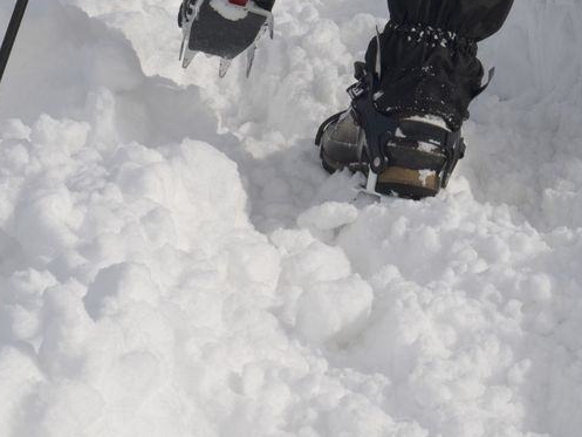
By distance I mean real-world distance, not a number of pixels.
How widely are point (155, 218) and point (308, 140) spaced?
74cm

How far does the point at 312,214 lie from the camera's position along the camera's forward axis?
2230mm

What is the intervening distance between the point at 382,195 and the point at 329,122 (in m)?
0.30

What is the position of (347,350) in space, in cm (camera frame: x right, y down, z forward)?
(10, 24, 197)

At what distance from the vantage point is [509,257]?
6.83 feet

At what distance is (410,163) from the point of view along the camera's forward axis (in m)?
2.19

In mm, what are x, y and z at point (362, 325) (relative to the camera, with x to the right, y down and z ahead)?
(132, 195, 1993)

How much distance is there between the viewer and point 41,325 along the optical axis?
64.5 inches

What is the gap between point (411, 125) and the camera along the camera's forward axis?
2.18 meters

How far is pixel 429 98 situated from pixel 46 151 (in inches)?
30.8

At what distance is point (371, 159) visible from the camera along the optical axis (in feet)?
7.32

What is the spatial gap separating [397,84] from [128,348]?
0.87m

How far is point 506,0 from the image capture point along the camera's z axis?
221 cm

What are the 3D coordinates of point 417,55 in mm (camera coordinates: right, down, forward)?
(265, -340, 2212)

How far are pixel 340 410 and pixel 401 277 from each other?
1.20ft

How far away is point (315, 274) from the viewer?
81.3 inches

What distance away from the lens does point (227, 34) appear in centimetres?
239

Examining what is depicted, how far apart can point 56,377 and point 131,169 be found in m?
0.61
